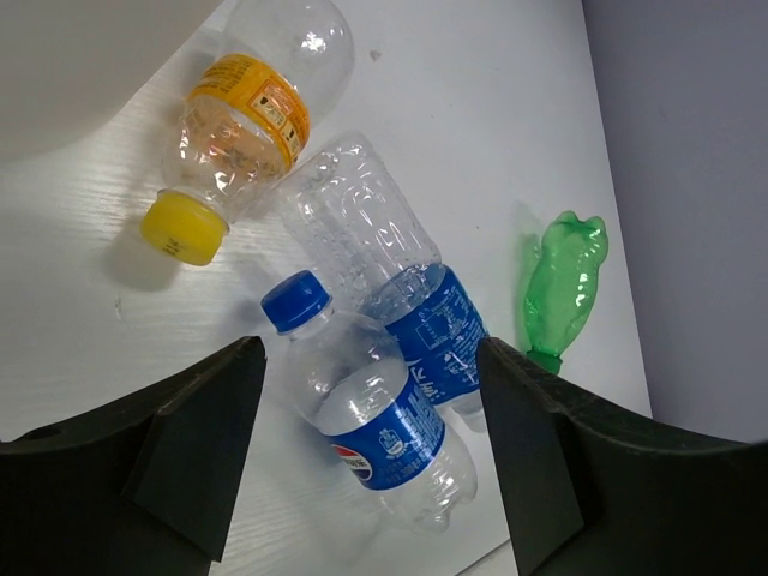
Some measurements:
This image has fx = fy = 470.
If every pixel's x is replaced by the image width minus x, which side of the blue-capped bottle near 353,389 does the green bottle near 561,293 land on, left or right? Left
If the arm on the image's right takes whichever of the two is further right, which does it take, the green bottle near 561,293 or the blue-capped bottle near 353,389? The green bottle
